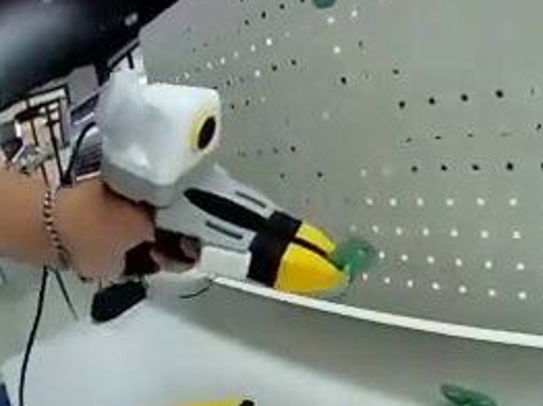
1. For this image, is the spot at pixel (146, 52) less than 30 cm away from the camera?
No.
2. For this image, is the spot at pixel (456, 3) less than 60 cm away from the camera?
Yes.
3. For this image, is the spot at pixel (268, 270) less than 50 cm away from the camera?
Yes.
